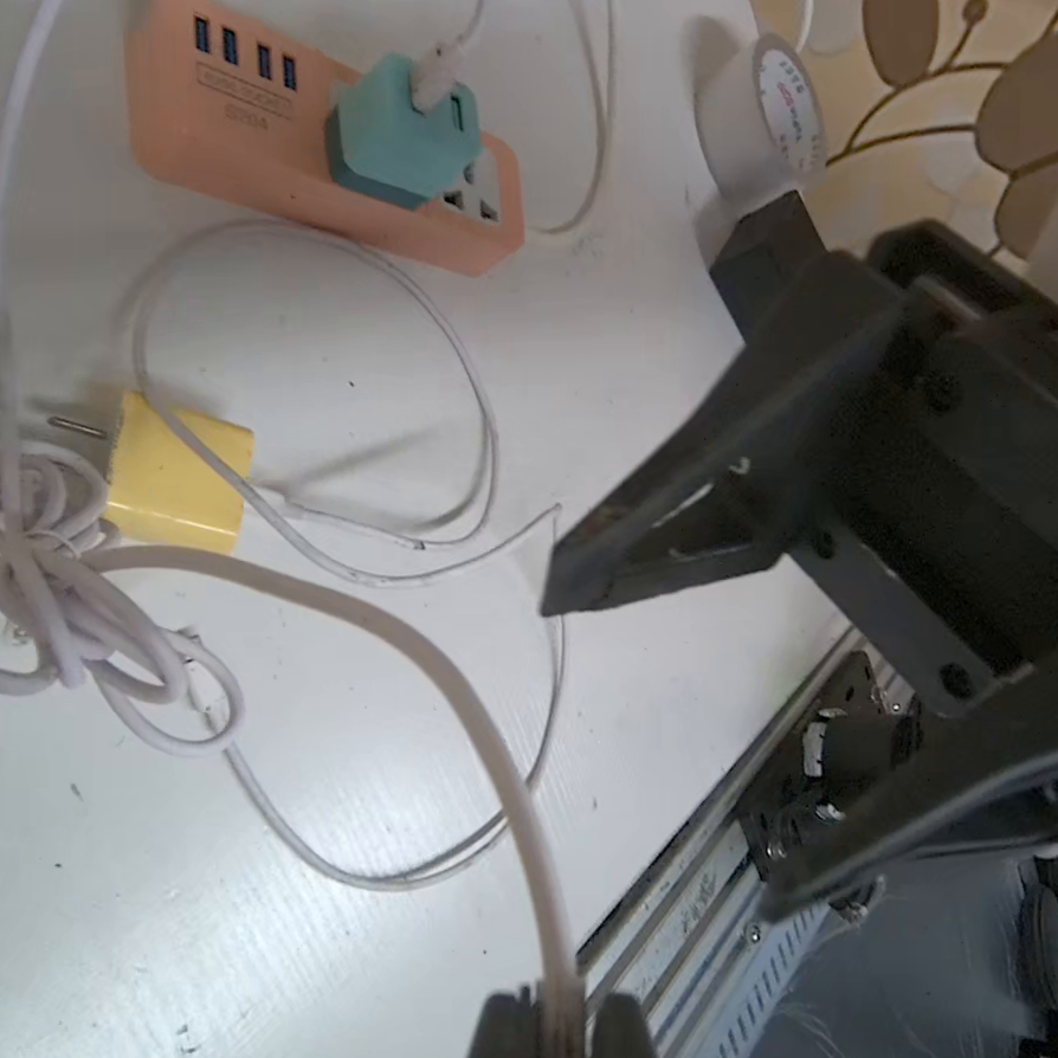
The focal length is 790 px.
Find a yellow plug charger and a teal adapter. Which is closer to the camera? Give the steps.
Yellow plug charger: at (175, 503), depth ≈ 25.1 cm
Teal adapter: at (404, 153), depth ≈ 28.3 cm
Comparison: 25.1 < 28.3
Closer: yellow plug charger
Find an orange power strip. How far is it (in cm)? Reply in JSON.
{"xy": [230, 89], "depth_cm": 27.2}
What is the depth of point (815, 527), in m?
0.193
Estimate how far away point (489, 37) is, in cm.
40.4
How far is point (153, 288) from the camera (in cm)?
27.7
